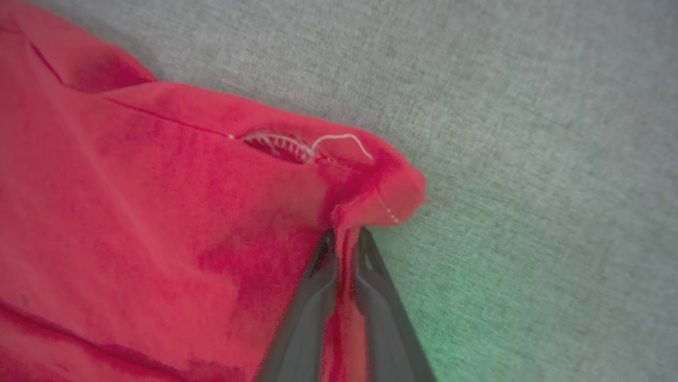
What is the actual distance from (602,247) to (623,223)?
12mm

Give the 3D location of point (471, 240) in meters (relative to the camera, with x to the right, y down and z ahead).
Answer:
(0.046, 0.017, 0.091)

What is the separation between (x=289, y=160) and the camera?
88 millimetres

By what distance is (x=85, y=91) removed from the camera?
90 mm

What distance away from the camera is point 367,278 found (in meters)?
0.07

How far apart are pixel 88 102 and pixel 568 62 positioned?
173 mm

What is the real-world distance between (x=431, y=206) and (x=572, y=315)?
65 mm

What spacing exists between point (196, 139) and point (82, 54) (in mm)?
52

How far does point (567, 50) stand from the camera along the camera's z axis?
0.09 metres

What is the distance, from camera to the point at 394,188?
0.08m

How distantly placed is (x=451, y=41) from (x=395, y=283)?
88 millimetres

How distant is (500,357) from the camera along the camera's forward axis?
3.62 inches

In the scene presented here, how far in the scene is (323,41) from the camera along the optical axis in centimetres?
9.1

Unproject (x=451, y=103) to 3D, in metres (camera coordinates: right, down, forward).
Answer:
(0.039, -0.031, 0.091)

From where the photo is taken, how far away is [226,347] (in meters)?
0.09

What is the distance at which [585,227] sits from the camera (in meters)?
0.09

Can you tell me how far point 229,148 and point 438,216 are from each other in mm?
76

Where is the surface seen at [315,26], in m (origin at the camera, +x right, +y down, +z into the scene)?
(-0.008, -0.058, 0.091)
